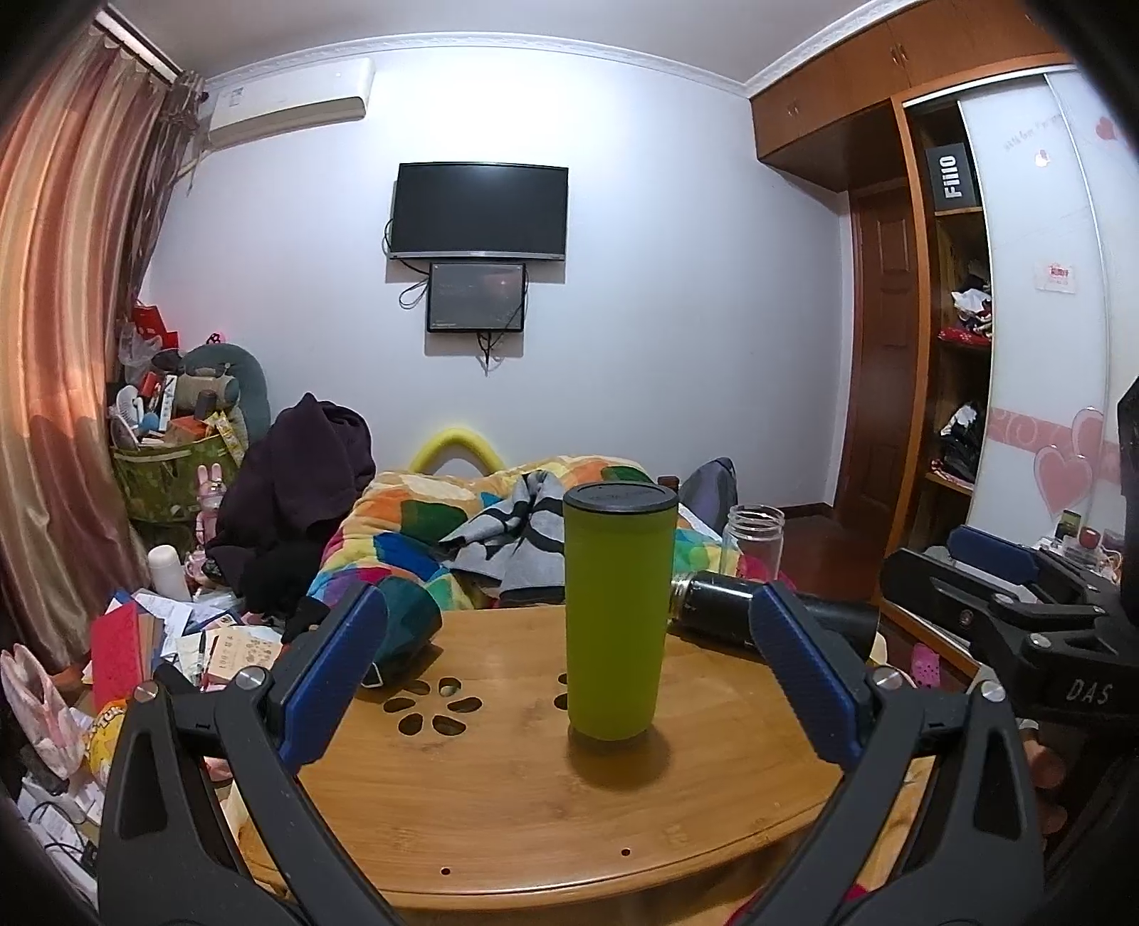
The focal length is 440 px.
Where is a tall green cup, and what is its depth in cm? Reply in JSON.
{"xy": [618, 526], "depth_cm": 21.8}
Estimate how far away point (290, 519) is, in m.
0.83
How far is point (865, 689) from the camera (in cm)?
6.2
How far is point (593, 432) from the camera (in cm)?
199.9
